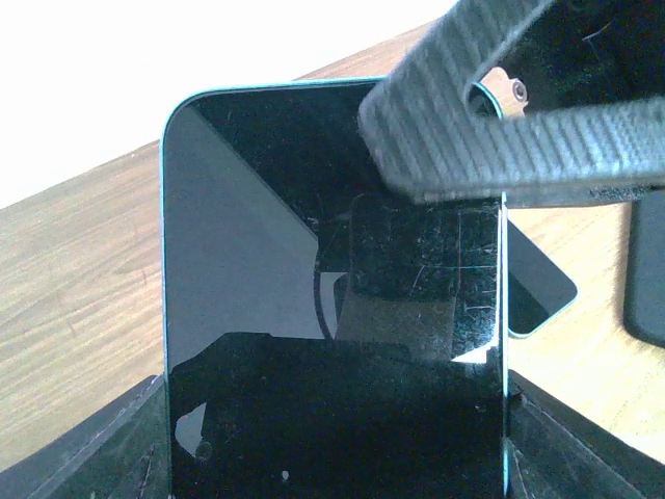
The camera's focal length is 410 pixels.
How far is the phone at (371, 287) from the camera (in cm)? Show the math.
True span: about 6.7 cm
Endpoints: (164, 290), (504, 286)
Apparent span = sqrt((504 - 164)^2 + (290 - 286)^2) = 340 px
Depth = focal length * true span / apparent span = 410 * 6.7 / 340 = 8.1 cm
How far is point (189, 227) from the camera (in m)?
0.08
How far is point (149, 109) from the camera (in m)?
0.42
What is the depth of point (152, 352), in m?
0.30
